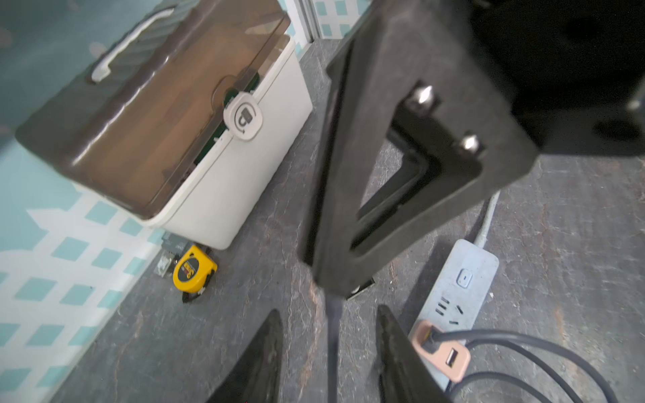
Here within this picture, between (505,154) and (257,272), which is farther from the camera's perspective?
(257,272)

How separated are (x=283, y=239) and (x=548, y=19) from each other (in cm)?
33.7

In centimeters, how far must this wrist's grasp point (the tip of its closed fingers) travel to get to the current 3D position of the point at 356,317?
20.3

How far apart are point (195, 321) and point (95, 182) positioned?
0.720 ft

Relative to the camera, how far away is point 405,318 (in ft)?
0.85

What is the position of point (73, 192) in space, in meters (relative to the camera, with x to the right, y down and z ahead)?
(-0.369, -0.004, 0.329)

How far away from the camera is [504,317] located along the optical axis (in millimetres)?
238

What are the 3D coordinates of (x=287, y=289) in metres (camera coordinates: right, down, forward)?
(-0.053, 0.122, 0.312)

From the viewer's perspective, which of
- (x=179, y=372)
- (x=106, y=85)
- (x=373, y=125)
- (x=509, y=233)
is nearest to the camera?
(x=373, y=125)

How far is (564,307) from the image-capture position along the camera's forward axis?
0.747ft

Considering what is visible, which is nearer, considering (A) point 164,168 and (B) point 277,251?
(A) point 164,168

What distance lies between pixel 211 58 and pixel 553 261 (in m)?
0.44

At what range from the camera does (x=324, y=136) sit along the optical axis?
7.5 centimetres

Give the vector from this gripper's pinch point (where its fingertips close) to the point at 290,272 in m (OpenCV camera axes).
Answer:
(-0.051, 0.053, 0.228)

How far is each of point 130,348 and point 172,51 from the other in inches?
15.36

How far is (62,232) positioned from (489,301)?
0.57 m

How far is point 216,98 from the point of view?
0.27 meters

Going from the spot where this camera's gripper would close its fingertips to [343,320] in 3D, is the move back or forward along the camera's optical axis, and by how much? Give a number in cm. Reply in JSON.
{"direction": "forward", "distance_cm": 18.1}

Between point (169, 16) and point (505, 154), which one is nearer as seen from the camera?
point (505, 154)

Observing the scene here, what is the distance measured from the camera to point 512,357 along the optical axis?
8.70 inches

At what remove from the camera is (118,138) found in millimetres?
211

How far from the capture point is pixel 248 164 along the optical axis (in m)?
0.34

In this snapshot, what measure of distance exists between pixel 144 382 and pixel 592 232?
582 mm

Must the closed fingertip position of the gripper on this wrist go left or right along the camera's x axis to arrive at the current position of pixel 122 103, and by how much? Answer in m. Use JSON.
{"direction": "left", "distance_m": 0.190}

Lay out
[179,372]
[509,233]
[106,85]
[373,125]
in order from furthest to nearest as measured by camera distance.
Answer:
[179,372], [509,233], [106,85], [373,125]

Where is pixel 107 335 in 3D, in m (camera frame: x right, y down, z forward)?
(-0.346, 0.208, 0.356)

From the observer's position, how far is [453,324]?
0.735 feet
